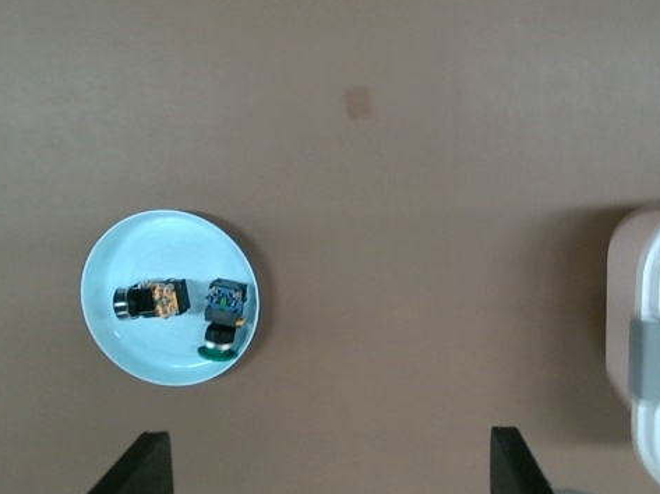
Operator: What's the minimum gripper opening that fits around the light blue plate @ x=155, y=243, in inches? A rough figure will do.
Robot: The light blue plate @ x=155, y=243: about 7 in.
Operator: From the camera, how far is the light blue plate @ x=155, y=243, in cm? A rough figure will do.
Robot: Its depth is about 56 cm.
